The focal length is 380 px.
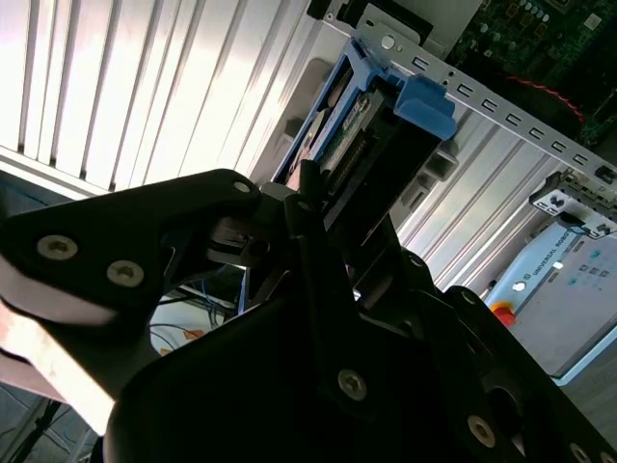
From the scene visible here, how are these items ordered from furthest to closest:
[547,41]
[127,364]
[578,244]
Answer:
1. [578,244]
2. [547,41]
3. [127,364]

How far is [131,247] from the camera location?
76 mm

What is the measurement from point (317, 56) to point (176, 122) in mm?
184

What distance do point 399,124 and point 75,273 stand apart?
0.097 m

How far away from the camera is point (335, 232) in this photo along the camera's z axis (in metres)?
0.137

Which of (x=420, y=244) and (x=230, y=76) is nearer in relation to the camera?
(x=230, y=76)

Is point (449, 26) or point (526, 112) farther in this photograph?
point (526, 112)

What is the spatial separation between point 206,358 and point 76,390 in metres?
0.024

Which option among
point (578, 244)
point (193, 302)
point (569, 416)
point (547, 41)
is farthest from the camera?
point (193, 302)

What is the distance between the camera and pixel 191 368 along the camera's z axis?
0.206ft

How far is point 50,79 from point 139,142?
11.5 centimetres

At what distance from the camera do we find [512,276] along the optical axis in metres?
0.512

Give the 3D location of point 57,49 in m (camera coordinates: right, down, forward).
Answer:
(-0.278, -0.200, 0.421)

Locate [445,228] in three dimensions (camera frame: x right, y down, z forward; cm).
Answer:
(19.0, -0.1, 52.2)

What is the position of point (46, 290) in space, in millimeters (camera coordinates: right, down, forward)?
(-44, 10, 64)

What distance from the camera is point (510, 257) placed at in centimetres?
54.2

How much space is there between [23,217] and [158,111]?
1.399 ft

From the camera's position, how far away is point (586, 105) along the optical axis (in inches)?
14.17

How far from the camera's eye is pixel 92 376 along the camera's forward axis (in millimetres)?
63

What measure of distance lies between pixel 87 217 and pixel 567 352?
736mm

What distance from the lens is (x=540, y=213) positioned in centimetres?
50.3

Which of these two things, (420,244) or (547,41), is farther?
(420,244)

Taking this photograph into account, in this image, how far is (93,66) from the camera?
0.429m
